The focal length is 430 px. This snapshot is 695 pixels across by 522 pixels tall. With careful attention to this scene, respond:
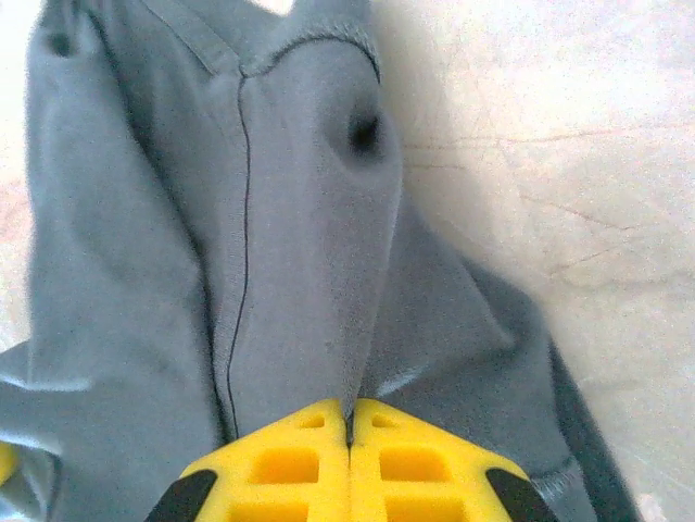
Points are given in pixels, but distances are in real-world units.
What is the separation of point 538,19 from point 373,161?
57 mm

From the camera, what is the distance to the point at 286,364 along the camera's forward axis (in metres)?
0.141

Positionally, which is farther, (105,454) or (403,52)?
(105,454)

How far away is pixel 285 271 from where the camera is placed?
0.465 ft

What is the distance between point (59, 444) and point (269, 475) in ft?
0.555

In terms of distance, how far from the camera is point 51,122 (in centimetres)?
17.7

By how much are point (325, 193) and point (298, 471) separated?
67mm

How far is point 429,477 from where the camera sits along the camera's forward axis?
73 millimetres

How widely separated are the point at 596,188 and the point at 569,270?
23 mm

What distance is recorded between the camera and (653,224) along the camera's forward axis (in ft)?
0.349

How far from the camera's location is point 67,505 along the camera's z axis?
7.62 inches

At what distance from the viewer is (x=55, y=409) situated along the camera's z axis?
0.187 meters

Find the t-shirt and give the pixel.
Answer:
(304, 272)

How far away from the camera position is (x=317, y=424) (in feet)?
0.267

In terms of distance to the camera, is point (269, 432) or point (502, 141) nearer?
point (269, 432)

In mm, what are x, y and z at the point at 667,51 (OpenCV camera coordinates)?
(77, -50, 100)

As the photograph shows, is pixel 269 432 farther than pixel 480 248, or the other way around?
pixel 480 248

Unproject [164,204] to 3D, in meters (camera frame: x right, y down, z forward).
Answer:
(-0.072, -0.023, 0.171)
